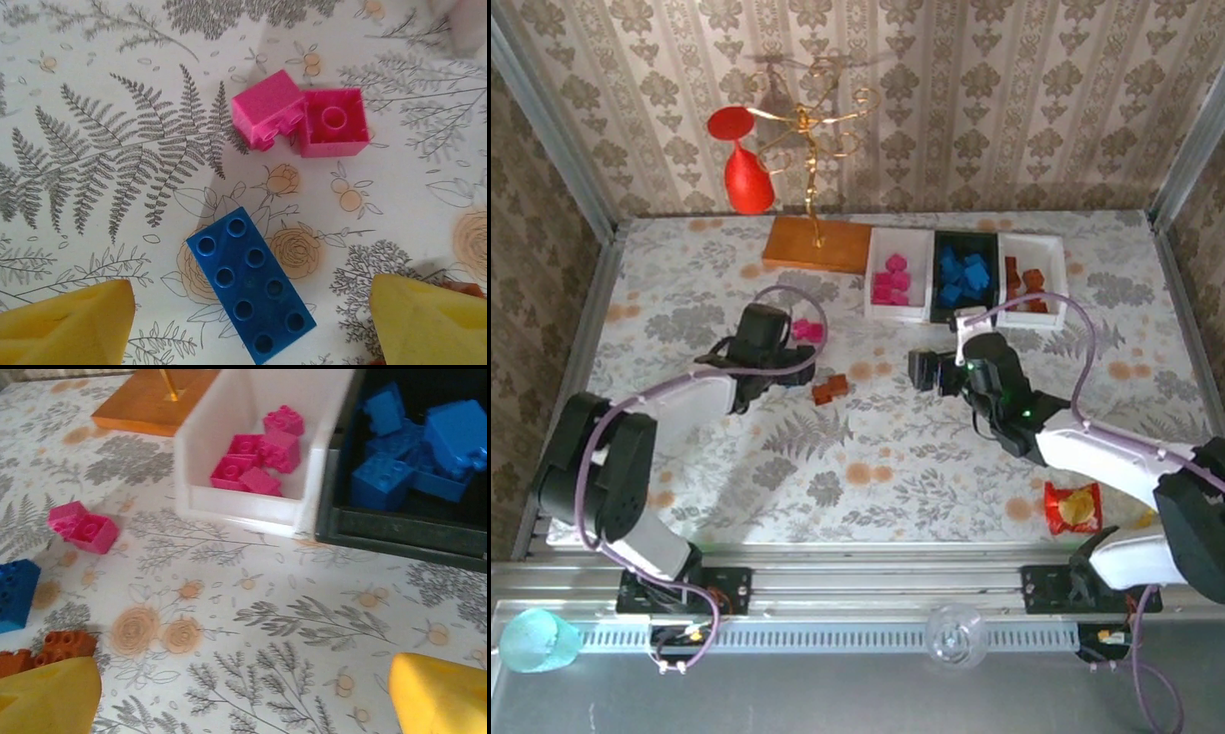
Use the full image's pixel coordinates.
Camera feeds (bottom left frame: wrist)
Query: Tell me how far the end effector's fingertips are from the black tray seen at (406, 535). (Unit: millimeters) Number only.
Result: 168
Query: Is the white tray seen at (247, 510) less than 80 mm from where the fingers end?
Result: No
